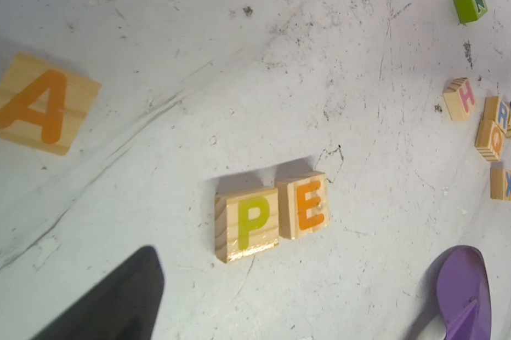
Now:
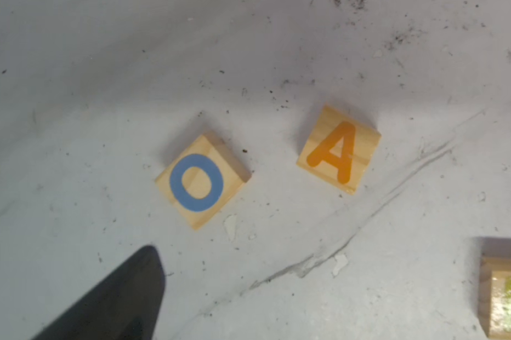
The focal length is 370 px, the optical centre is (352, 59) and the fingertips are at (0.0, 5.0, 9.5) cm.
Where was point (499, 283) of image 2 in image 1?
[233, 211]
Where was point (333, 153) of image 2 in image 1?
[34, 109]
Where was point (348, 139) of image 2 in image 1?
[56, 90]
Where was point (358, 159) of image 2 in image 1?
[71, 113]
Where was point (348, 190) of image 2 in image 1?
[59, 150]
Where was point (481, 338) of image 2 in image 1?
[220, 271]
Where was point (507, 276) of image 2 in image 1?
[240, 200]
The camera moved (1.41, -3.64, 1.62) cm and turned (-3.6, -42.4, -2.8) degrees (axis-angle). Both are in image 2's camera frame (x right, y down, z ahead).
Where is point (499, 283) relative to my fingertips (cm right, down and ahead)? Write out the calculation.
In image 1: (233, 211)
Lens distortion: small
With the camera's turn undone = (233, 211) rotated by (3.6, 42.4, 2.8) degrees = (513, 190)
Shift in y = 190 - 283 = -93 px
Pixels from centre = 190 - 59 = 131 px
Depth = (focal length * move down - pixels from centre * move ahead) / shift = (370 * (-3.64) - 131 * 1.62) / (-93) = (-1346.8 - 212.22) / (-93) = -1559.02 / (-93) = 16.8 cm
Right of the camera: about 6.7 cm
Down from the camera: about 9.6 cm
Offset = (right, down, depth) - fingertips = (6.7, 9.6, 16.8) - (0.0, 5.0, 9.5) = (6.7, 4.6, 7.3) cm
Between the fingers? no
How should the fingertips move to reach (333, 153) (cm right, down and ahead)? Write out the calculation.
In image 1: (34, 109)
Lens distortion: small
With the camera's turn undone = (34, 109) rotated by (3.6, 42.4, 2.8) degrees = (363, 69)
Shift in y = 69 - 153 = -84 px
Pixels from centre = 69 - 59 = 10 px
Depth = (focal length * move down - pixels from centre * move ahead) / shift = (370 * (-3.64) - 10 * 1.62) / (-84) = (-1346.8 - 16.2) / (-84) = -1363 / (-84) = 16.2 cm
Right of the camera: about -0.8 cm
Down from the camera: about 3.9 cm
Offset = (right, down, depth) - fingertips = (-0.8, 3.9, 16.2) - (0.0, 5.0, 9.5) = (-0.8, -1.1, 6.7) cm
Between the fingers? no
